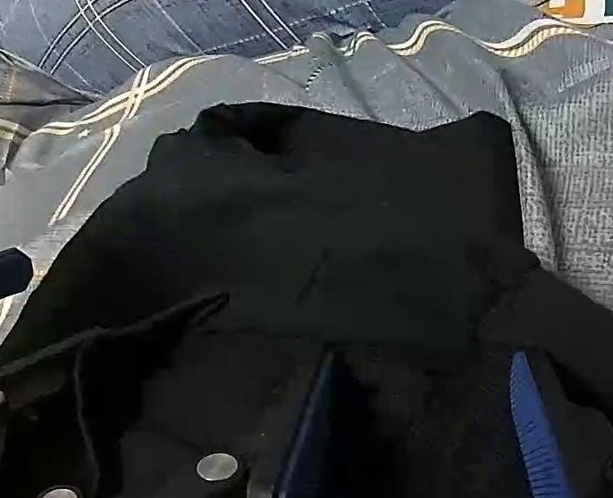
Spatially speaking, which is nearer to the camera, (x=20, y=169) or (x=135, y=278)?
(x=135, y=278)

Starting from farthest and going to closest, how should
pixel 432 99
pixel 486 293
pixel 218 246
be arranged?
pixel 432 99, pixel 218 246, pixel 486 293

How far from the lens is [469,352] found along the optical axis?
13.2 cm

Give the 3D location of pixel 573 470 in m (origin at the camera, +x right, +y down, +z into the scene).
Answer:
(0.040, 0.036, 0.074)

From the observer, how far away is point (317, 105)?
0.866 ft

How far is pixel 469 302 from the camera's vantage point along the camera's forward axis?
139 millimetres

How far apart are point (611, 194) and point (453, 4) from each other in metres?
0.212

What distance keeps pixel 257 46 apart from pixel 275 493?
0.379m

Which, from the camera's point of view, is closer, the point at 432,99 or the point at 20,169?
the point at 432,99

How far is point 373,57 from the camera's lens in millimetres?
281

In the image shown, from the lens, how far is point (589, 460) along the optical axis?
0.250 feet

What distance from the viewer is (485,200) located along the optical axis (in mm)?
159

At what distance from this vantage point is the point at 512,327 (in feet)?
0.432

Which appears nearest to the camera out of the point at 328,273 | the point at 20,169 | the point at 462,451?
the point at 462,451

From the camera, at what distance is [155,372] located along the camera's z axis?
0.168m

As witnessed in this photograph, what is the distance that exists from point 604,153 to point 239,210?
126 millimetres

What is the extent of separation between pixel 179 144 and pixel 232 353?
10.7cm

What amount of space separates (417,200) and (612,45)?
0.111 metres

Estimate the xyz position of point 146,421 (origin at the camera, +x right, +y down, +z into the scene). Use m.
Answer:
(-0.049, 0.051, 0.155)

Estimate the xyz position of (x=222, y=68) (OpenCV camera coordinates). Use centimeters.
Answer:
(-6.3, -12.7, 37.6)

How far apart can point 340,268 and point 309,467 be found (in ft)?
0.252

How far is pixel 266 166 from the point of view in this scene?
0.203m
